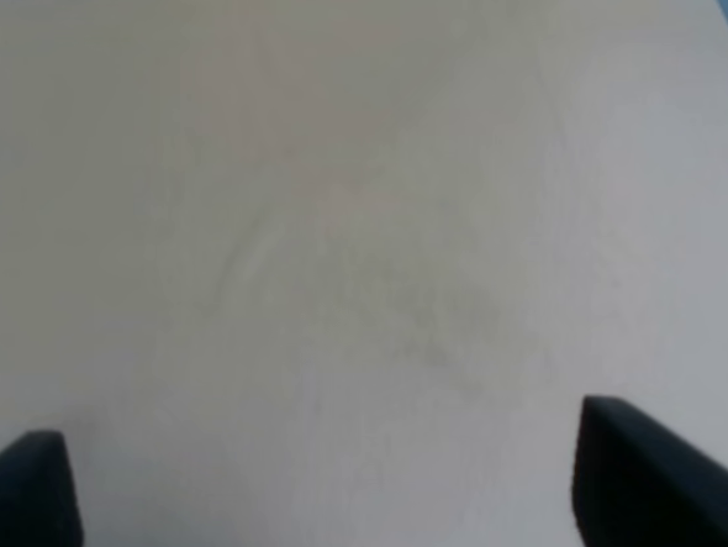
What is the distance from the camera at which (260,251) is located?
1.484 feet

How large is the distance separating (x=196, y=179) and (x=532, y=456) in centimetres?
26.3

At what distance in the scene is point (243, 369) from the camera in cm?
41.1

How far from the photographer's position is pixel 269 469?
0.381m

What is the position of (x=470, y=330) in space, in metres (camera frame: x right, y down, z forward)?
(0.060, 0.032, 0.422)

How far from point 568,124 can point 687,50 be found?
115mm

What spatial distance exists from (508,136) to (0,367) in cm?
33.3

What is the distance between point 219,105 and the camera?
0.516 m

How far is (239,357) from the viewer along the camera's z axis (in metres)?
0.415

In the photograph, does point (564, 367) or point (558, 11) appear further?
point (558, 11)

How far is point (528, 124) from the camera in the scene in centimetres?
50.2

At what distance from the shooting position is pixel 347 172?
0.483 meters

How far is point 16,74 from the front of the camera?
0.535 meters

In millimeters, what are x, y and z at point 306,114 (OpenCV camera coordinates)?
(-38, -106, 510)

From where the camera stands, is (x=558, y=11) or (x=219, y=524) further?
(x=558, y=11)

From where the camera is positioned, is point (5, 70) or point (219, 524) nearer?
point (219, 524)

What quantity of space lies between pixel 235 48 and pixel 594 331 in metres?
0.316

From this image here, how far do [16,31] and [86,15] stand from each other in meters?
0.050

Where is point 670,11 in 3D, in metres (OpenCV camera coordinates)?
(0.224, -0.190, 0.557)

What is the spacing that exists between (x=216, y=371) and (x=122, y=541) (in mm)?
95

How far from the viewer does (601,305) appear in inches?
16.88
